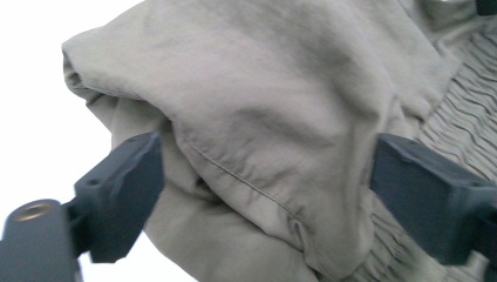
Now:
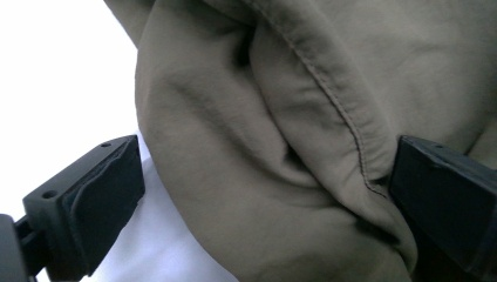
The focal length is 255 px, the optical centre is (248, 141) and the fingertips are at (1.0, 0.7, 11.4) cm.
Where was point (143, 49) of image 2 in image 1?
[113, 132]
